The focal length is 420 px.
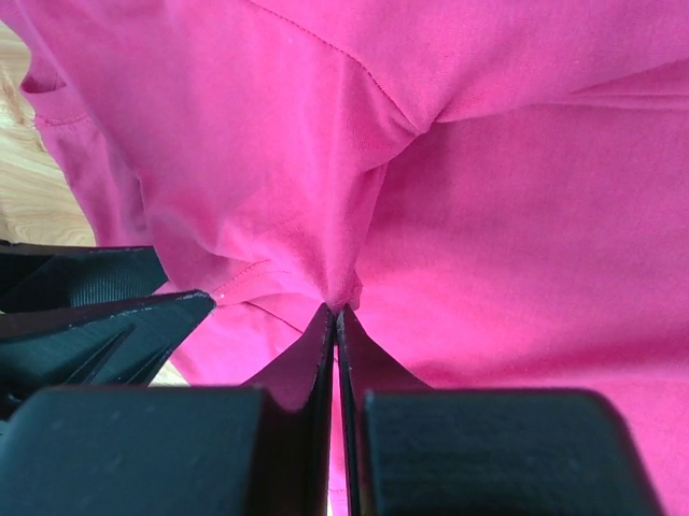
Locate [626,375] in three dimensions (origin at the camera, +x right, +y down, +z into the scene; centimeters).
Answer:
(10.5, 4.4, 15.1)

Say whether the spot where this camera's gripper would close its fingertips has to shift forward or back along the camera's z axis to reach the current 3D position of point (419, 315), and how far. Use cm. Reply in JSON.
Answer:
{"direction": "forward", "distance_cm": 4.0}

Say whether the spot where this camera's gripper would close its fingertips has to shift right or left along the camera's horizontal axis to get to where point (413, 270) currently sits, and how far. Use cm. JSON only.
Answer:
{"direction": "right", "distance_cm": 3.3}

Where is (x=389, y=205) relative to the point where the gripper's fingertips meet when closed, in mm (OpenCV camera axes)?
(21, -41, 23)

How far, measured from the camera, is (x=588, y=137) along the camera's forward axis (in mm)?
129

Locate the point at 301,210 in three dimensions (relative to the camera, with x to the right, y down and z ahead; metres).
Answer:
(-0.016, -0.020, 0.178)

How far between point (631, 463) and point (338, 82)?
0.136 metres

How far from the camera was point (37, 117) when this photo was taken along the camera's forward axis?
23.8 cm

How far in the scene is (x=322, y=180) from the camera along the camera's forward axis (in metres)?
0.159

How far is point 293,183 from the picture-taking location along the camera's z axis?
179 millimetres

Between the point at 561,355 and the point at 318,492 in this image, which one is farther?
the point at 561,355

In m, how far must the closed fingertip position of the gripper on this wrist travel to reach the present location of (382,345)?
0.065

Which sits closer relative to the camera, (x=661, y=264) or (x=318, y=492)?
(x=318, y=492)

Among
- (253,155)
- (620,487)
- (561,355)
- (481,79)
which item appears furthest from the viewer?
(253,155)

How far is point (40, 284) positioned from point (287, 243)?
0.128 meters

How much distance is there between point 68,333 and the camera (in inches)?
6.23

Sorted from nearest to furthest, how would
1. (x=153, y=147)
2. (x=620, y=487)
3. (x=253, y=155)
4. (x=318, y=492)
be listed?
(x=620, y=487), (x=318, y=492), (x=253, y=155), (x=153, y=147)

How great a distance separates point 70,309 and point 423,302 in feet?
0.483

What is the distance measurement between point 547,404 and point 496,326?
148 mm

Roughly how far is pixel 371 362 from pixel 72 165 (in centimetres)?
24.5

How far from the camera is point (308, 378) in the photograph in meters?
0.081

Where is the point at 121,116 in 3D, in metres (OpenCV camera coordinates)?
(-0.111, -0.071, 0.210)

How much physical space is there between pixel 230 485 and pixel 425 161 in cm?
14.4

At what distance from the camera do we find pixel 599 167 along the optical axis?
131 millimetres

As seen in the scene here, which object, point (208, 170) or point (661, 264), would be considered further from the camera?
point (208, 170)

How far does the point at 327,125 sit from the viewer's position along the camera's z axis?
0.493 feet

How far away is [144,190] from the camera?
0.731ft
